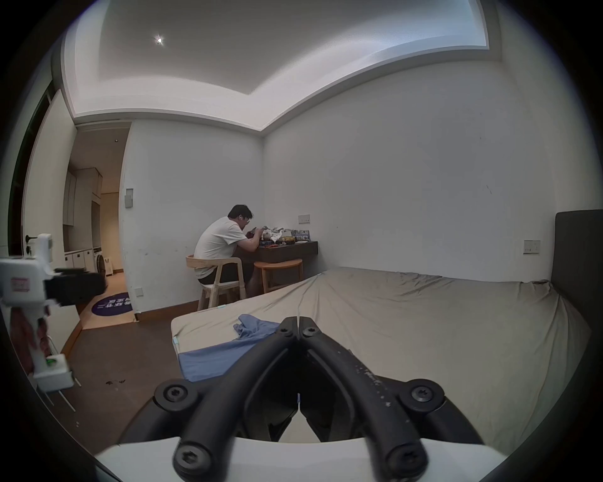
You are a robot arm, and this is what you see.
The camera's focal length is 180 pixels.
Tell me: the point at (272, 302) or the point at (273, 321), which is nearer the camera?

point at (273, 321)

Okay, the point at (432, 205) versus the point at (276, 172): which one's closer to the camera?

point at (432, 205)

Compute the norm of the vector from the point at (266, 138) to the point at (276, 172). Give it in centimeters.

64

